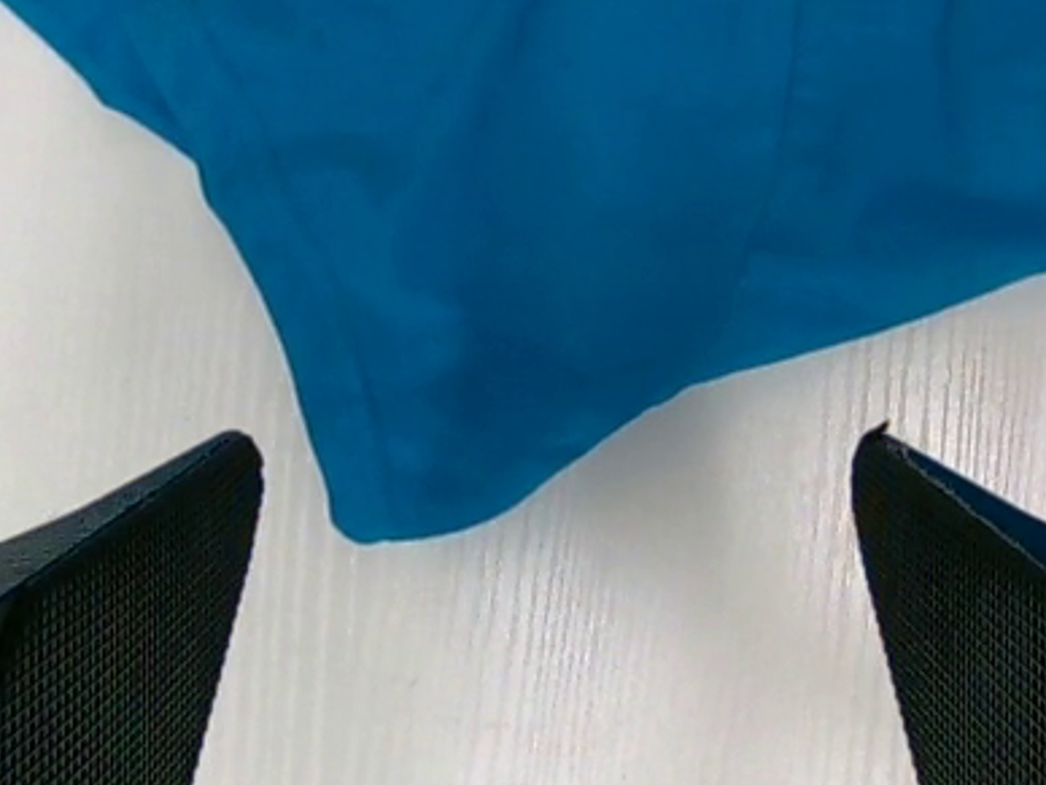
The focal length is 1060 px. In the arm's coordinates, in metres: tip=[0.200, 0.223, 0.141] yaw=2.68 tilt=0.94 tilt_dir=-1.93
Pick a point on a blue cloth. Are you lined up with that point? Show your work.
Blue cloth: at (613, 41)
Spot straight below the gripper: (634, 419)
Offset right in the picture: about -0.003 m
Offset up in the picture: about 0.094 m
Picture right, in the arm's axes = (cos(yaw), sin(yaw)) = (cos(2.68), sin(2.68)) = (-0.895, 0.445)
Picture up, in the arm's axes = (-sin(yaw), cos(yaw)) = (-0.445, -0.895)
Move = offset right * picture right + offset up * picture up = -0.003 * (-0.895, 0.445) + 0.094 * (-0.445, -0.895) = (-0.039, -0.085) m
Goal = tip + move = (0.200, 0.223) + (-0.039, -0.085) = (0.161, 0.138) m
Distance to move = sqrt((-0.039)^2 + (-0.085)^2) = 0.094 m
Lined up (within 0.02 m)? 0.094 >= 0.02, so no
